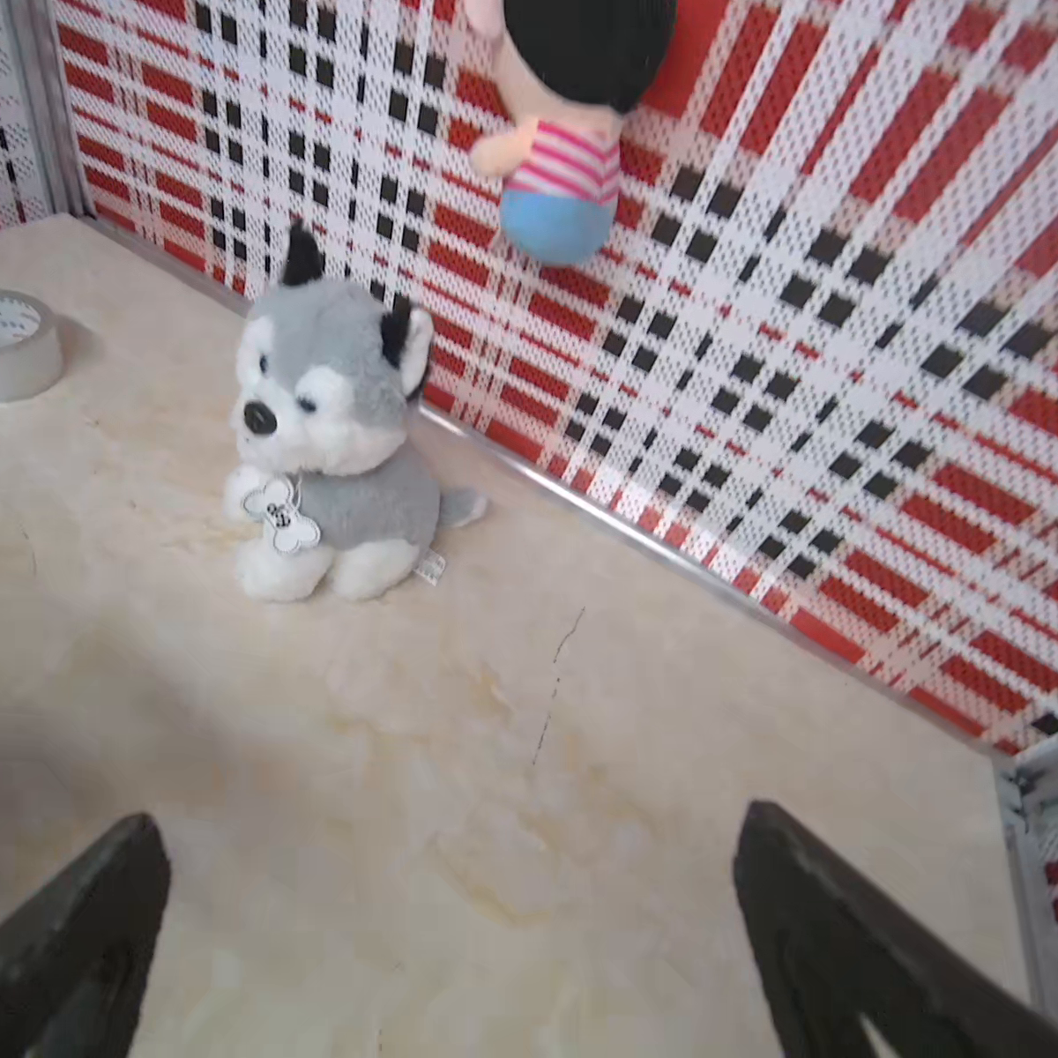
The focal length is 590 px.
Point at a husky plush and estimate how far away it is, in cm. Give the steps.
Location: (341, 494)
Opposite edges: (350, 282), (357, 599)
Apparent size = sqrt((357 - 350)^2 + (599 - 282)^2) = 317 px
Real size ≈ 21.0 cm
Distance from the camera = focal length * real size / apparent size = 590 * 21.0 / 317 = 39.1 cm
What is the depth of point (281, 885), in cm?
33.8
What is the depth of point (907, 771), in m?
0.506
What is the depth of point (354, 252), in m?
0.622
